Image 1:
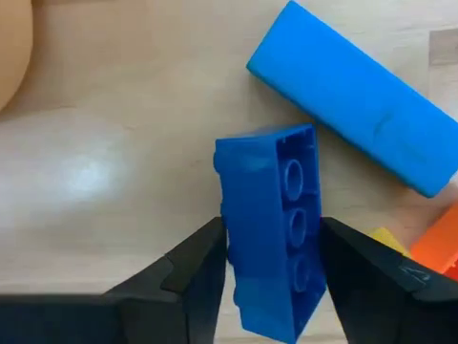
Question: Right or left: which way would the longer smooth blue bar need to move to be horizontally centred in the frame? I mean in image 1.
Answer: left

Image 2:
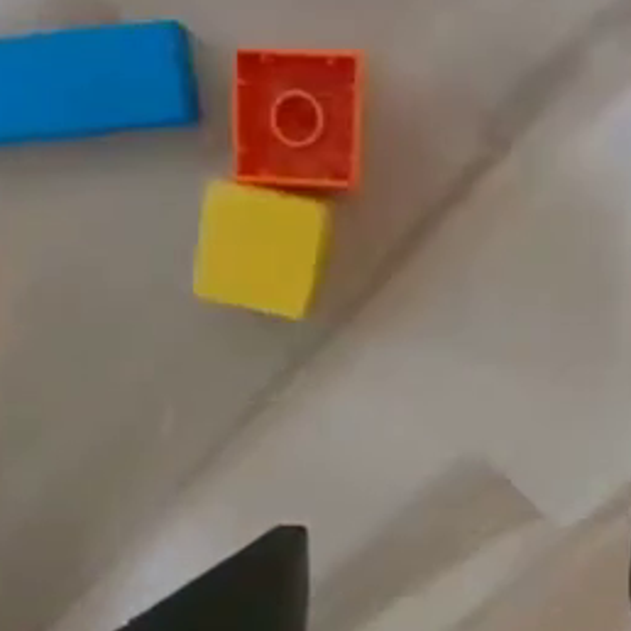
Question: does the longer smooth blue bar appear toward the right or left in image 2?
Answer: left

